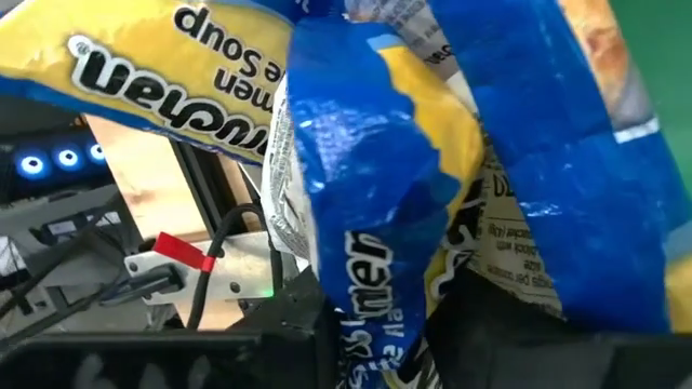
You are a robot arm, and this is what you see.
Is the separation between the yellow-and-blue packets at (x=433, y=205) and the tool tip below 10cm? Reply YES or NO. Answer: YES.
